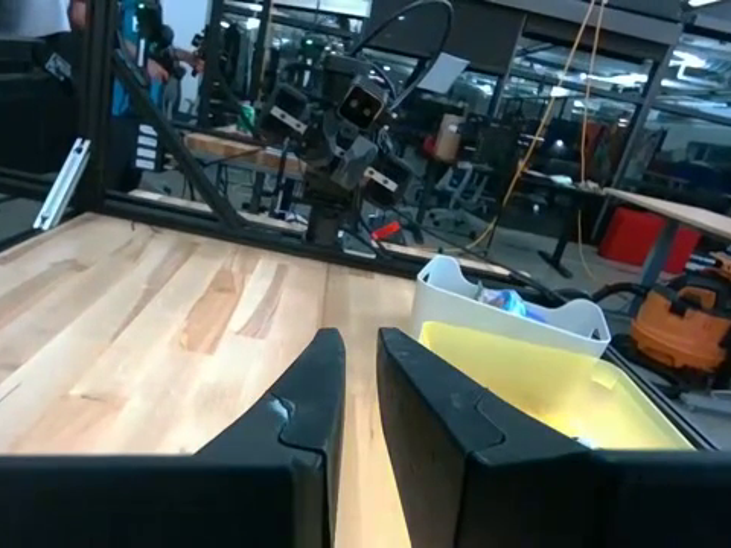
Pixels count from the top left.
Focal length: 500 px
**What distance is pixel 122,84 from the camera at (cm)?**
68

**What distance is pixel 570,58 from the camera at (cm)?**
419

**What distance is pixel 678,23 from the camera at (cm)?**
417

**What distance is pixel 186,151 from the camera at (cm)?**
70

**What distance is pixel 730,331 from the camera at (cm)?**
272

**What distance is pixel 635,110 from the camera at (cm)?**
435

**Can you tell how far pixel 629,264 is from the camera (cm)?**
457

**Pixel 122,84 from pixel 678,23, distance (cm)?**
482

